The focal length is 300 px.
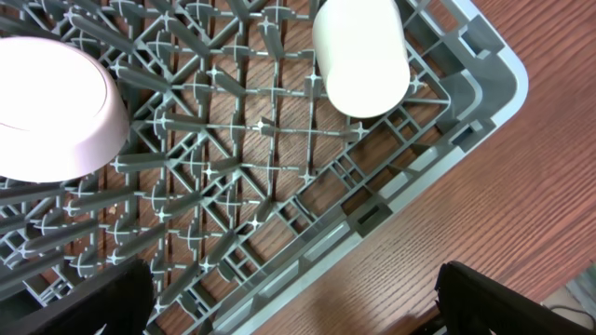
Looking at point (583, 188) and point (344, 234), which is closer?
point (344, 234)

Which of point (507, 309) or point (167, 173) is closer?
point (507, 309)

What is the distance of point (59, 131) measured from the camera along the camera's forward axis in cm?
22.3

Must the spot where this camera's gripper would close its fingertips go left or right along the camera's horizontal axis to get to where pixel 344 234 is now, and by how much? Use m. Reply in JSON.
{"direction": "right", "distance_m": 0.038}

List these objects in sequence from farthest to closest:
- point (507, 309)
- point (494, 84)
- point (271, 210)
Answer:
1. point (271, 210)
2. point (494, 84)
3. point (507, 309)

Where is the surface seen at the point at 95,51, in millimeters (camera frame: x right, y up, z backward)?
(-204, 117, -305)

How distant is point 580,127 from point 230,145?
366 millimetres

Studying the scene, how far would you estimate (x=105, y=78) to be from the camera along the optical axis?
0.250 meters

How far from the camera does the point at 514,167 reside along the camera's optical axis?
1.037 feet

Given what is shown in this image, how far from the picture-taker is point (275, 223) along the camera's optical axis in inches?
12.80

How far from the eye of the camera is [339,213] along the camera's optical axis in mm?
278

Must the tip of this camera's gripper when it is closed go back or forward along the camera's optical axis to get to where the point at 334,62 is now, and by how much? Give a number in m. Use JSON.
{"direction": "forward", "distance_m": 0.110}

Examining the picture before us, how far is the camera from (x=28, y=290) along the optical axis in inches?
12.87

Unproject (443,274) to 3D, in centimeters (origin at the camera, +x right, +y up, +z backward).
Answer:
(4.6, -3.4, -9.3)

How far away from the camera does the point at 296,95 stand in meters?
0.307

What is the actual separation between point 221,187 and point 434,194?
225mm

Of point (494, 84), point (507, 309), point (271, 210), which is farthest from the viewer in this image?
point (271, 210)

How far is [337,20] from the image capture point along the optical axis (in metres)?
0.218

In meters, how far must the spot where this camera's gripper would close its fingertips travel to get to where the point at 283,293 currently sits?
0.146

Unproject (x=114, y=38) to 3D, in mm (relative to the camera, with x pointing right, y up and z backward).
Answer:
(-164, 116, -271)

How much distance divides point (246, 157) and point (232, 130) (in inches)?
1.36

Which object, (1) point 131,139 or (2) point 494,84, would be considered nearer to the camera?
(2) point 494,84

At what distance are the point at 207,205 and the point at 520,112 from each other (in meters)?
0.340

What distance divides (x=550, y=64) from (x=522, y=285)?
23.5 cm

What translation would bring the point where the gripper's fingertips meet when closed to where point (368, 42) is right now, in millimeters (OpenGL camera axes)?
(49, 117, -106)

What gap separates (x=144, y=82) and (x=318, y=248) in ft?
0.680

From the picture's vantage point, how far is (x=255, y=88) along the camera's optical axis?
1.005 ft
